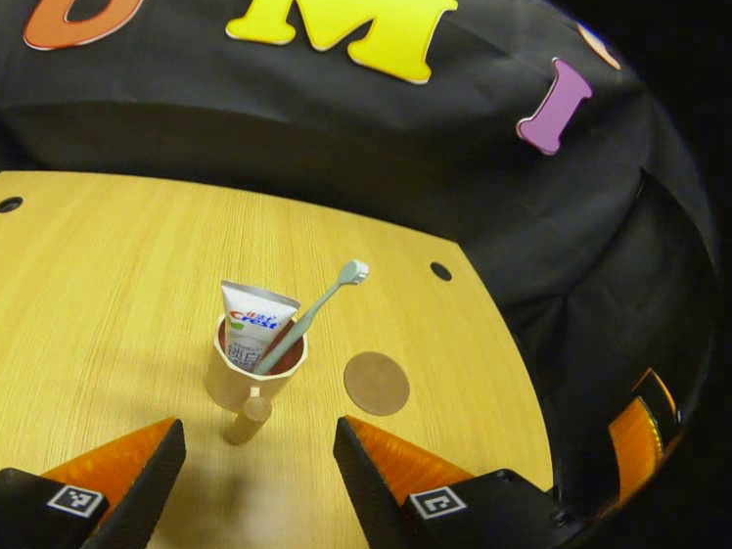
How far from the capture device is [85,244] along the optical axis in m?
0.281

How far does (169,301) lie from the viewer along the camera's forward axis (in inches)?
11.39

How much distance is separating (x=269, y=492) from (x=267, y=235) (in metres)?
0.396

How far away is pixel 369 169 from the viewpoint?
57.6 centimetres

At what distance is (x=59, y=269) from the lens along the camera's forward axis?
0.767ft

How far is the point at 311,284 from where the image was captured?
420mm

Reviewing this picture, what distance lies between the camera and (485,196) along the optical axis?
0.658 meters

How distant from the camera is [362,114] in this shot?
0.486 m

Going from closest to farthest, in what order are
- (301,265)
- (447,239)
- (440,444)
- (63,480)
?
(63,480) < (440,444) < (301,265) < (447,239)

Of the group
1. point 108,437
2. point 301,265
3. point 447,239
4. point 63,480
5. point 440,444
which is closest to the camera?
point 63,480

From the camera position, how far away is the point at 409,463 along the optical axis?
0.101 meters

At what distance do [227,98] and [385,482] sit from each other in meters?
0.556

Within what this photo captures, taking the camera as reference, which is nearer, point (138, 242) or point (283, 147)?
point (138, 242)

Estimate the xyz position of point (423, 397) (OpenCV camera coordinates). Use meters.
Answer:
(0.079, 0.166, 0.356)

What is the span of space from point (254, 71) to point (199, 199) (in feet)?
0.886

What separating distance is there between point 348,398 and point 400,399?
0.225 ft

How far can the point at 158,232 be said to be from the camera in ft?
1.180

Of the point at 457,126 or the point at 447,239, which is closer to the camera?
the point at 457,126

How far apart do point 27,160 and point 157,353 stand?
564 millimetres

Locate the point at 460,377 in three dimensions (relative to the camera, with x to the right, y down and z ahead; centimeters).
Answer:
(14.4, 15.8, 41.6)

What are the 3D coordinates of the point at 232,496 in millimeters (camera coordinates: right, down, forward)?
(-91, 205, 176)

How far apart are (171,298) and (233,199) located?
0.928 ft

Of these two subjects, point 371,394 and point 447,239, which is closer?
point 371,394
